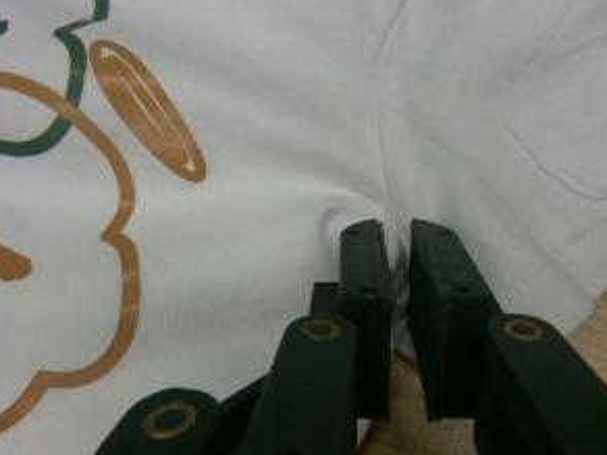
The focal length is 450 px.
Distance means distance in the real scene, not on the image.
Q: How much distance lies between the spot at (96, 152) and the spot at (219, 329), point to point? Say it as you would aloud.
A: Two inches.
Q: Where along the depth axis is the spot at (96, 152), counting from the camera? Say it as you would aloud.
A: Four inches.
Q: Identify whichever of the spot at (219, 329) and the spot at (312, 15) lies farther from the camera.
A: The spot at (312, 15).
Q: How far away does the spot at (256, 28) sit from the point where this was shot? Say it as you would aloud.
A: Five inches.
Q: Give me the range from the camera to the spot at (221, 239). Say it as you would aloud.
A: Four inches.
